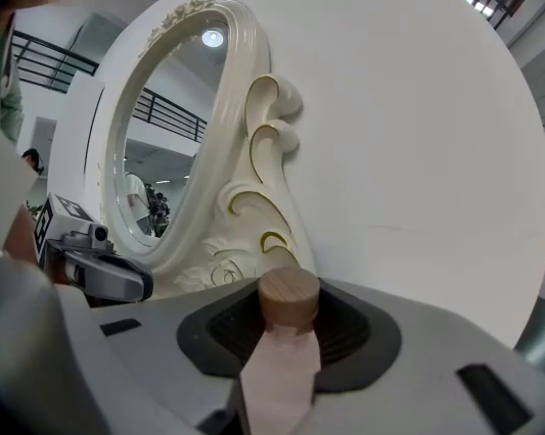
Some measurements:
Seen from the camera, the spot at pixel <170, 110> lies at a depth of 3.729 meters.
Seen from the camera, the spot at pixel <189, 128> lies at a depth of 4.610 meters.
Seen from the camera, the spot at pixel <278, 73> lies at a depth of 0.138 meters.
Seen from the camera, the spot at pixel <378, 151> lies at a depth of 0.120 meters.
